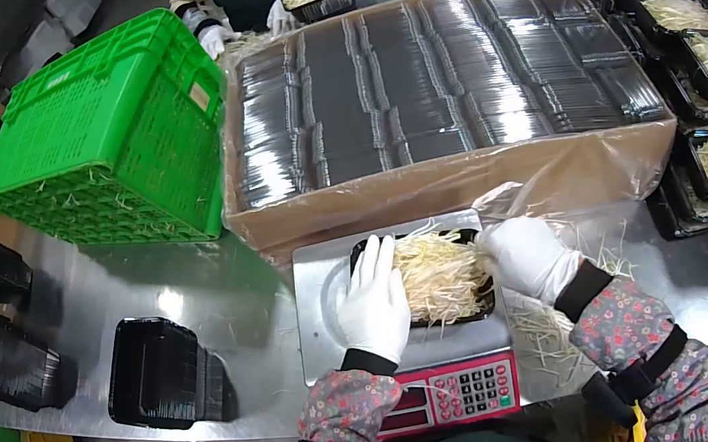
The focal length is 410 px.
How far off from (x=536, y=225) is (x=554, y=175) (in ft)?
0.711

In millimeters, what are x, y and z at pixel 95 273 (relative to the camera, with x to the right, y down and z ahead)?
(-663, 114, 899)

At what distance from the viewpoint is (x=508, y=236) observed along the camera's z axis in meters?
0.401

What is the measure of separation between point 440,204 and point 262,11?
2.648 ft

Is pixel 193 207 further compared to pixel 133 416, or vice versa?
pixel 193 207

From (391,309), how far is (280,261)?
31.0 cm

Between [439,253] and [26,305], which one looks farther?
[26,305]

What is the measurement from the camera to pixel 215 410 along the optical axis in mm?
665

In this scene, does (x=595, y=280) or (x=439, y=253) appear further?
(x=439, y=253)

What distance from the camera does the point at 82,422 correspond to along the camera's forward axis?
0.732 metres

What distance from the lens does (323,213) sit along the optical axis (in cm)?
59.0

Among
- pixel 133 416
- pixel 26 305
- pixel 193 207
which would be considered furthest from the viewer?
pixel 26 305

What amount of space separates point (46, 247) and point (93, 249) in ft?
1.027

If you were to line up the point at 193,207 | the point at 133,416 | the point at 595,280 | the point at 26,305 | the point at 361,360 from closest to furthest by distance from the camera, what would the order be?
the point at 595,280, the point at 361,360, the point at 133,416, the point at 193,207, the point at 26,305

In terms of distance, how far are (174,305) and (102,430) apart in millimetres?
352

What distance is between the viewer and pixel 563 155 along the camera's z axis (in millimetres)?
546

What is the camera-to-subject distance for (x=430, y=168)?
548 millimetres

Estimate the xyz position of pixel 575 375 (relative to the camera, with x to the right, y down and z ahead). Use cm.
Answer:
(35.5, 23.7, 55.1)

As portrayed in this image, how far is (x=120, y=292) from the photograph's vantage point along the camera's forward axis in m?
0.848

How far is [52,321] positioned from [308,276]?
2.685 ft

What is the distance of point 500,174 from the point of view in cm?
57.9

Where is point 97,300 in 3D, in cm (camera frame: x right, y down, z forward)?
(-63.5, 17.5, 85.7)

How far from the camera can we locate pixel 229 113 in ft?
2.340
